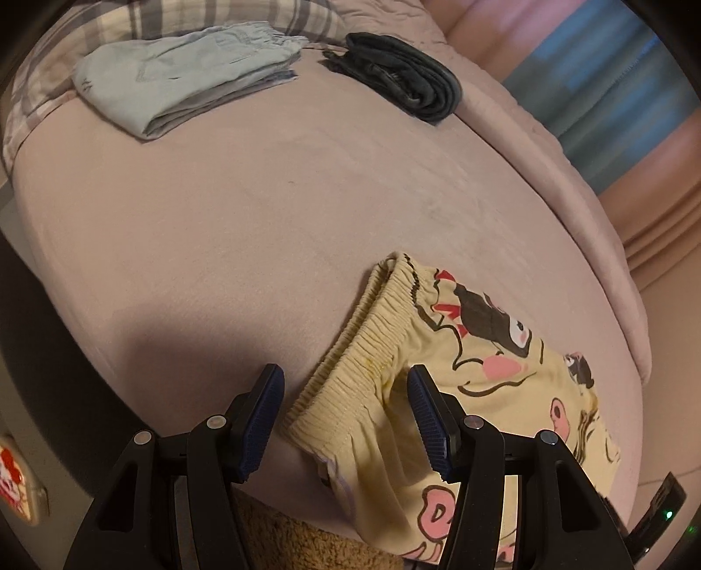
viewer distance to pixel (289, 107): 20.6 cm.
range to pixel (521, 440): 6.6 cm.
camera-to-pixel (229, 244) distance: 12.6 cm.
